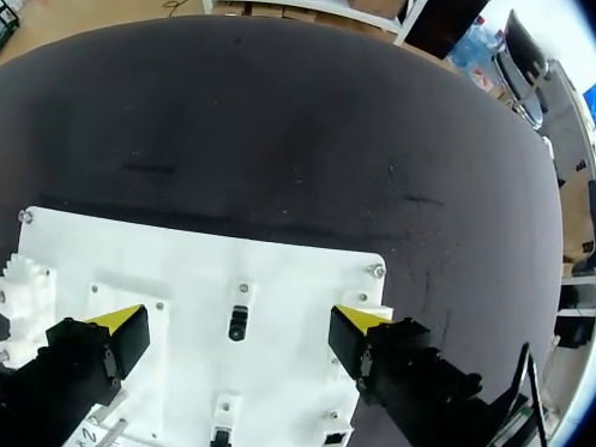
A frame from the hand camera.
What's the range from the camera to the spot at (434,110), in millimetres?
approx. 209 millimetres
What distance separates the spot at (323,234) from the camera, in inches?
approx. 6.7 inches
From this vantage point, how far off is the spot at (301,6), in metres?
approx. 0.935 metres
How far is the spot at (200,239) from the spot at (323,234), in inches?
approx. 3.1 inches
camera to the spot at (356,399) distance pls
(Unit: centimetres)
approx. 15.0 centimetres
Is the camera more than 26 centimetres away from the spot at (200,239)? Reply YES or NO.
NO
